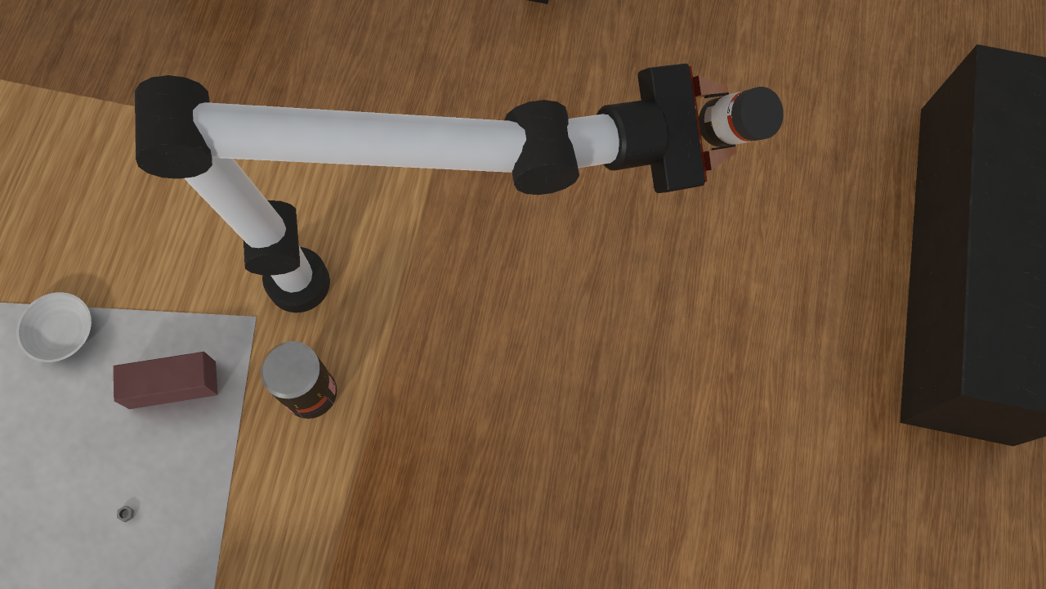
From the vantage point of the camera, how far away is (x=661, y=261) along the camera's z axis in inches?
84.44

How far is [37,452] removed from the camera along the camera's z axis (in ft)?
3.526

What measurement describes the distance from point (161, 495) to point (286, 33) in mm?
1575

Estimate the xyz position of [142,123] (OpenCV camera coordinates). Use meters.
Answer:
(-0.317, -0.142, 0.742)

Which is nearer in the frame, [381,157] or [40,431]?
[381,157]

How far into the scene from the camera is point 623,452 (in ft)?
6.535

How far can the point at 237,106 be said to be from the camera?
0.766m

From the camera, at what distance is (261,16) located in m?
2.341

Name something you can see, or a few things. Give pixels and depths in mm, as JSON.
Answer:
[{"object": "can", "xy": [298, 379], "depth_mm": 990}, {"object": "nut", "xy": [122, 510], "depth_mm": 1050}]

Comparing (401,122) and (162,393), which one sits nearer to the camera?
(401,122)

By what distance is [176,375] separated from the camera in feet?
3.475

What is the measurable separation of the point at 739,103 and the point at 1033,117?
1.452 meters

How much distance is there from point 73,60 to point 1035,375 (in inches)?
92.74

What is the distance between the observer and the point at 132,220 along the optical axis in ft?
3.866

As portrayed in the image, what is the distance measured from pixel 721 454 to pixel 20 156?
1477 millimetres

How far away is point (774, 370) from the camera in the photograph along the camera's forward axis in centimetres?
206.3

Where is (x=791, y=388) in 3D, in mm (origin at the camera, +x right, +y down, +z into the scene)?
(617, 217, 2050)

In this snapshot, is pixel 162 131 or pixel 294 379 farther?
pixel 294 379
